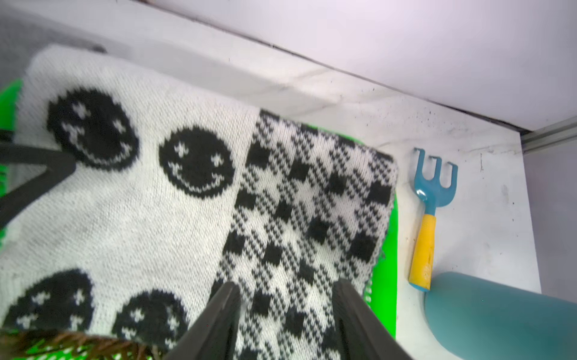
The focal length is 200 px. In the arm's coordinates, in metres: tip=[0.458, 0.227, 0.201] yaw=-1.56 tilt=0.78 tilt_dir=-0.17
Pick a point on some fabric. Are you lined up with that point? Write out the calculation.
Fabric: at (209, 193)
Spot straight below the gripper: (267, 269)
Error right in the image ≈ -0.057 m
Error up in the image ≈ 0.063 m
Image right, in the arm's axes = (cos(yaw), sin(yaw)) = (cos(-1.56), sin(-1.56)) = (0.011, -1.000)
Image up, in the arm's axes = (-sin(yaw), cos(yaw)) = (1.000, 0.011)
Move = error right × image right + error up × image up = -0.057 × (0.011, -1.000) + 0.063 × (1.000, 0.011) = (0.062, 0.058) m
Target = tip + move = (0.458, 0.227) + (0.062, 0.058) = (0.520, 0.285) m
Length of the move = √(0.062² + 0.058²) = 0.085 m
Lined up (within 0.02 m)? 0.085 ≥ 0.02, so no
